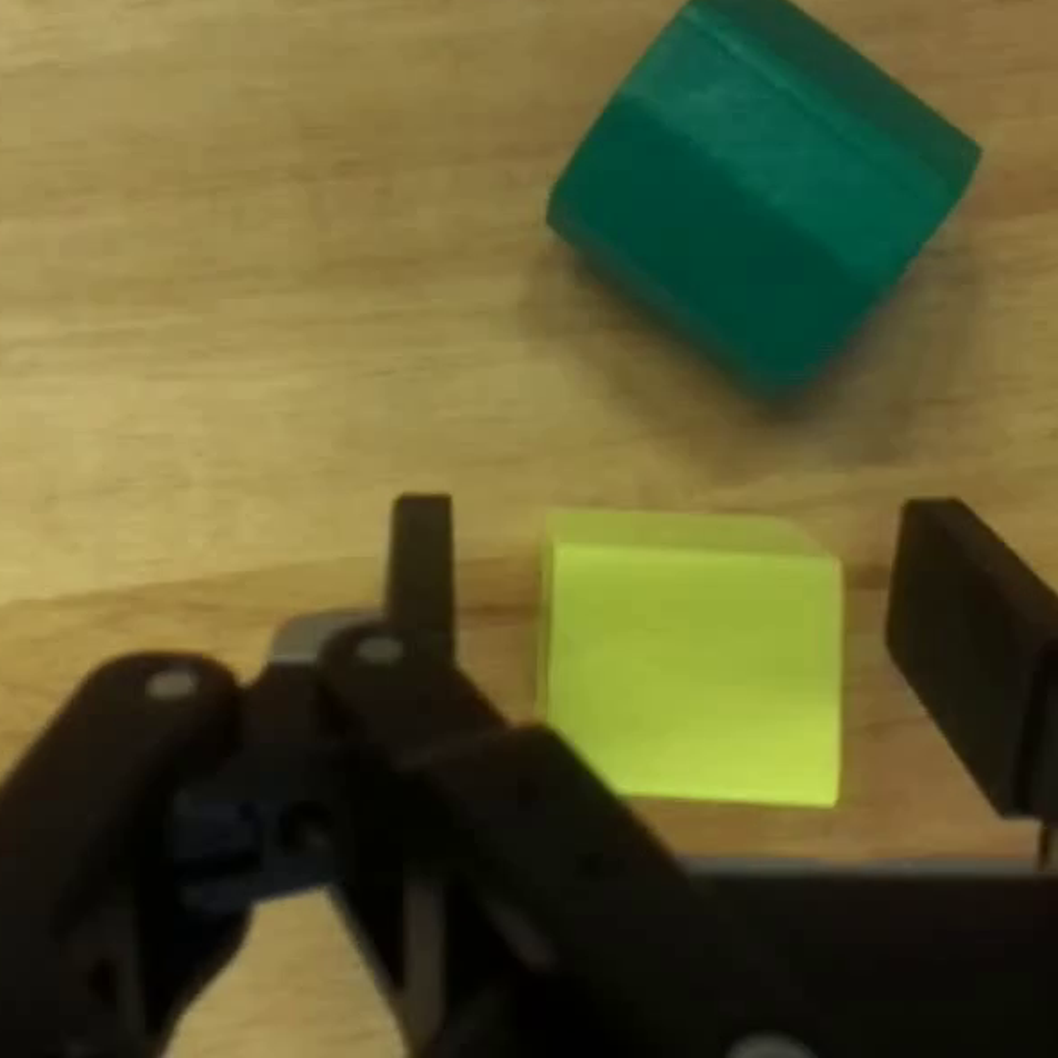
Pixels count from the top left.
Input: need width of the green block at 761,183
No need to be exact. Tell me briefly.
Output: The green block at 761,183 is roughly 4 centimeters across.
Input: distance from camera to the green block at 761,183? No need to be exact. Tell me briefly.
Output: From the viewpoint of this photo, the green block at 761,183 is 15 centimeters away.
